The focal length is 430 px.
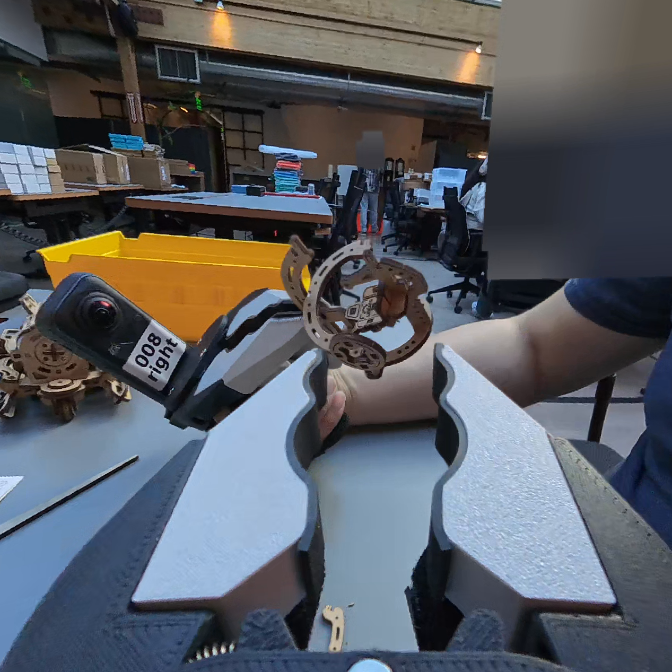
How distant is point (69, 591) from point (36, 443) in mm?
340

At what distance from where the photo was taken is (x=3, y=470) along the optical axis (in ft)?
1.029

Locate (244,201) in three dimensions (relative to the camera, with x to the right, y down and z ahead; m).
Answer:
(-0.406, -0.611, 2.174)

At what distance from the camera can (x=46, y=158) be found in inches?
128.84

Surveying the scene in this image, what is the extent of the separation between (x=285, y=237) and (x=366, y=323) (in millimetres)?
1909

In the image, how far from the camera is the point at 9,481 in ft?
0.987

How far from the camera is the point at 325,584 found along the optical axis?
22.1cm

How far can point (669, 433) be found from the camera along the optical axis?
254mm

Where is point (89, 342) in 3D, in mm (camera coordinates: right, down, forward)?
(-142, 7, 271)

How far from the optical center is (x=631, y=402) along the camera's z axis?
2.071 meters

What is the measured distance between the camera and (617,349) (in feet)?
1.145

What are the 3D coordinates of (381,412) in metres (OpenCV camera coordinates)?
(0.043, 0.069, 0.371)

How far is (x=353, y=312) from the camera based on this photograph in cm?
15.6

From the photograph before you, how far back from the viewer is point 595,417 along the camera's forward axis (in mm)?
918
